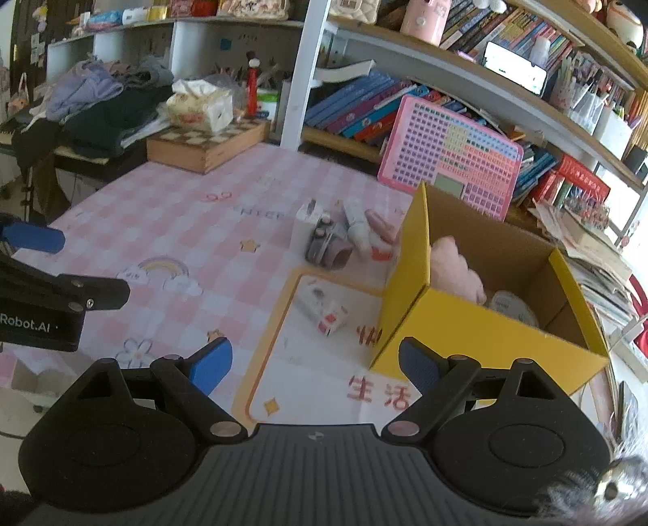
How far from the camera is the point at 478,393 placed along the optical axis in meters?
0.074

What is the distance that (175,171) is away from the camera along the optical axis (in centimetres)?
48.6

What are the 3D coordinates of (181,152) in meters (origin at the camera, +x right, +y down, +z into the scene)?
(-0.238, -0.212, 0.476)

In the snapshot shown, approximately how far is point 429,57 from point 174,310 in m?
0.733

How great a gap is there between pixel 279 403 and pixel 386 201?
1.451 feet

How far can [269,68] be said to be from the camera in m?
0.654

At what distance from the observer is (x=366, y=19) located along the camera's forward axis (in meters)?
0.454

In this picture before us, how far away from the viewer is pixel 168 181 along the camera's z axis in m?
0.455

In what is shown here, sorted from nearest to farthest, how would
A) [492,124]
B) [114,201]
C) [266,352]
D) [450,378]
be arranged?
[450,378], [266,352], [114,201], [492,124]

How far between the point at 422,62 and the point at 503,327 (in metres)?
0.778

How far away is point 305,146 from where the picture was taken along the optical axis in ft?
2.299

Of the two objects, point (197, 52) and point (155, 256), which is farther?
point (197, 52)

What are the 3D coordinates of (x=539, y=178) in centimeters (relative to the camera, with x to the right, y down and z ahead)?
(58.9, -24.1, 60.2)

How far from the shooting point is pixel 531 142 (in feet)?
1.856

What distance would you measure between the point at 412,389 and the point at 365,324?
0.088 metres

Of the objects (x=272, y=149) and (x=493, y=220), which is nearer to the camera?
(x=493, y=220)

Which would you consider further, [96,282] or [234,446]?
[96,282]

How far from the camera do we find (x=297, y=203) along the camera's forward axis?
47.9 cm

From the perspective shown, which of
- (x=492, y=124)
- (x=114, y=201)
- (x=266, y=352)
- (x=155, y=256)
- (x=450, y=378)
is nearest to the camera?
(x=450, y=378)

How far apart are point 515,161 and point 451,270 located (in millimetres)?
473

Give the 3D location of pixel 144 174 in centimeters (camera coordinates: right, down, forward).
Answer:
(-30.1, -16.9, 45.8)

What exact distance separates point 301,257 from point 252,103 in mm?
478

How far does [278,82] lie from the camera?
71.9 centimetres
